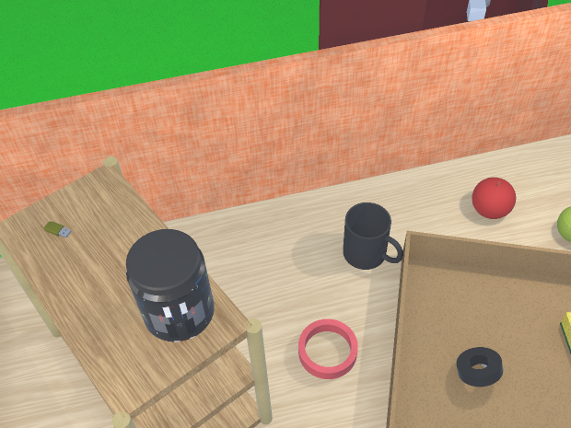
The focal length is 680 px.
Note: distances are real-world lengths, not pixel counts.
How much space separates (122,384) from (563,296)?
77.8 cm

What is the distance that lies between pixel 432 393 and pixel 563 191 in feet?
1.673

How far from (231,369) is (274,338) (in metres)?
0.213

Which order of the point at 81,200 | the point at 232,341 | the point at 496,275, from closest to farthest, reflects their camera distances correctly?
the point at 232,341 → the point at 81,200 → the point at 496,275

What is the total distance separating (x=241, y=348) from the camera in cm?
113.3

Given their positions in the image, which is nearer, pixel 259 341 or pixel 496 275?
pixel 259 341

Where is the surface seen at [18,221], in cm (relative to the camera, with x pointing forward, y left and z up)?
(92.3, 36.2, -1.0)

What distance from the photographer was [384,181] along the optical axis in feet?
4.409

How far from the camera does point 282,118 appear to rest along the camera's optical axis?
1.260 meters

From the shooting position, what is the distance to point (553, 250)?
3.756 feet

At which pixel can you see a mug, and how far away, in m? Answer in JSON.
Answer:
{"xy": [368, 226], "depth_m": 1.244}

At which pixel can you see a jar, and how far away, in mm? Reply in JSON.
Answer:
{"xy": [170, 284], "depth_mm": 714}

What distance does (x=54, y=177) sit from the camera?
48.47 inches

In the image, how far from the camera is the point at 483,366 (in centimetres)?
109.8

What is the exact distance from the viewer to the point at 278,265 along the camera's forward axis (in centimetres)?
123.1

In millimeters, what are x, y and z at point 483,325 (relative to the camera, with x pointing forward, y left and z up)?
(1143, -333, -188)

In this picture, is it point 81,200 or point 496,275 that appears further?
point 496,275

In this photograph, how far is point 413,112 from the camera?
1.339m

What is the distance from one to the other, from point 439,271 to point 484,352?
0.597ft
